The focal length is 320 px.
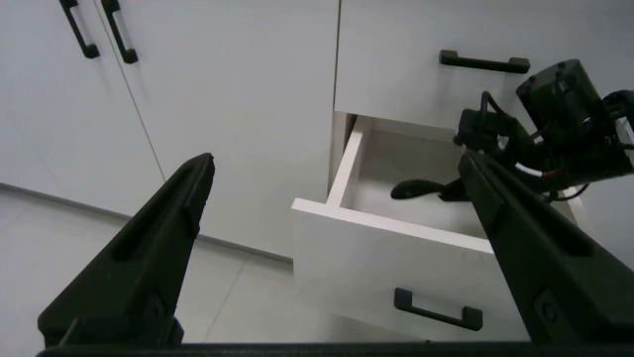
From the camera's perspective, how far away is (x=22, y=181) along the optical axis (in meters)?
0.898

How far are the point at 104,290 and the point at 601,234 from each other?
695 mm

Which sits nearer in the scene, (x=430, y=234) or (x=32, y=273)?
(x=430, y=234)

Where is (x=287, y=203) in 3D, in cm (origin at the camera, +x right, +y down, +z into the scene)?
(-5.3, 4.4, 66.9)

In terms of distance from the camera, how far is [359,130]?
1.741 feet

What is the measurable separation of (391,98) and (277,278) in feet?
1.839

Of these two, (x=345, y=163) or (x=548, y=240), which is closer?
(x=548, y=240)

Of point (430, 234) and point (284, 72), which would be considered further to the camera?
point (284, 72)

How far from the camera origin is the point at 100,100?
62.5cm

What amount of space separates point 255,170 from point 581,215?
511mm

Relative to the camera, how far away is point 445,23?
1.292 ft

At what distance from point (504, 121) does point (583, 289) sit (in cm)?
33.4

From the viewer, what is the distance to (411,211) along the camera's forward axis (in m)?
0.594

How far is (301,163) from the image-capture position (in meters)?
0.591

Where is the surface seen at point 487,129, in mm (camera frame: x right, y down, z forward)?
(192, -58, 356)

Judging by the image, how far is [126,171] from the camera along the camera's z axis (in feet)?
2.428

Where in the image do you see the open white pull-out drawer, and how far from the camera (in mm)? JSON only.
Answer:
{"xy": [391, 233], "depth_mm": 350}

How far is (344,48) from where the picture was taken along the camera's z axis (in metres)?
0.444
